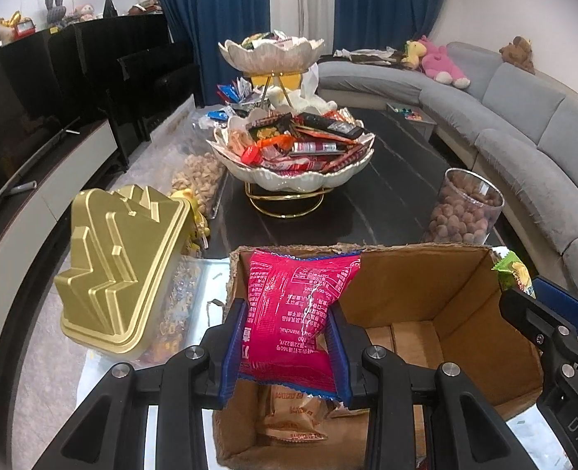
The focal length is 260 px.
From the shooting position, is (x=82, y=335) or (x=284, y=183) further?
(x=284, y=183)

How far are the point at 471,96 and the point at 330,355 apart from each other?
2.266m

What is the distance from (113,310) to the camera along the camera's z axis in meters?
0.178

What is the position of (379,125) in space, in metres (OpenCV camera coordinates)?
(0.300, -0.363, 0.747)

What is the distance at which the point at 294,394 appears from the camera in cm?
20.1

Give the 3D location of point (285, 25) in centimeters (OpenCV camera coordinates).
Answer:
(-2.5, -186.4, 168.8)

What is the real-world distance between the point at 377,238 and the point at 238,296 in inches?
11.58

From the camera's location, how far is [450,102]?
44.65 inches

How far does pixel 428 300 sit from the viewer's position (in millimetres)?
243

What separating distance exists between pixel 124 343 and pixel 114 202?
134 millimetres

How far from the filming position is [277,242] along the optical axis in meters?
0.399

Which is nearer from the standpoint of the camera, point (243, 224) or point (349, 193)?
point (243, 224)

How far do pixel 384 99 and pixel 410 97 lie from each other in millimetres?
195

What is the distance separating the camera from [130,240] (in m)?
0.213

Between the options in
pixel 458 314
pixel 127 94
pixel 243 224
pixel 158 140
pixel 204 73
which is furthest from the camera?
pixel 204 73

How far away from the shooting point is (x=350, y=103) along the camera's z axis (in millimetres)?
1590

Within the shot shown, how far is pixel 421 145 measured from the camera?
662mm
